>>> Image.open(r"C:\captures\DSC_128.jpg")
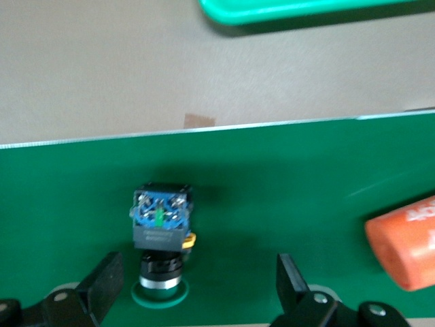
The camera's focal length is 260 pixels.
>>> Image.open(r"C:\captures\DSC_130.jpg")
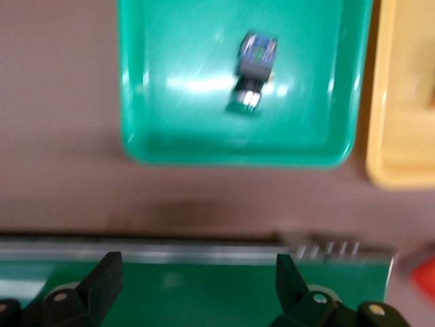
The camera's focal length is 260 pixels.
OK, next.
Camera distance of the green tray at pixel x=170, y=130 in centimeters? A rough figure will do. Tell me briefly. 30 cm.
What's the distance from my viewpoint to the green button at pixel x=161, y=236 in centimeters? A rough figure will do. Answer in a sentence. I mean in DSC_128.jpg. It's roughly 17 cm from the lens.
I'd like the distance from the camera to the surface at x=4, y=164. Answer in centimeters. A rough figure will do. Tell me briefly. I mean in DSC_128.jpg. 19 cm or so.
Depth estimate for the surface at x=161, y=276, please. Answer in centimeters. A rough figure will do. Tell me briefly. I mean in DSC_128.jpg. Maybe 18 cm.
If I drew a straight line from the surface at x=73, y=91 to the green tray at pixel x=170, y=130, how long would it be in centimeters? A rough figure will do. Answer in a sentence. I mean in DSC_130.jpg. The distance is about 11 cm.
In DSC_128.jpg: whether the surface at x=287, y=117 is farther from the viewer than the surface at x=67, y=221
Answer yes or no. Yes
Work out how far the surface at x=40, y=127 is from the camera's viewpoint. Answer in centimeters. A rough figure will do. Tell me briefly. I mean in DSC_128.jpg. Somewhere near 26 cm.
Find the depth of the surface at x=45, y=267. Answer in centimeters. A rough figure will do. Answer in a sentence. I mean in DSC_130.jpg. I'd say 24 cm.
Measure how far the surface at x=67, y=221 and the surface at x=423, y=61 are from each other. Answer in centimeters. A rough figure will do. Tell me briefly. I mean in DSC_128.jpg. Straight line: 33 cm.
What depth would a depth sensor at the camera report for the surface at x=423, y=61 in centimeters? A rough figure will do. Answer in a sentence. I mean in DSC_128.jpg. It's roughly 23 cm from the lens.
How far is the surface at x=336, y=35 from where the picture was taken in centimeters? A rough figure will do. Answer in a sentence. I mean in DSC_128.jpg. The camera is 23 cm from the surface at x=336, y=35.
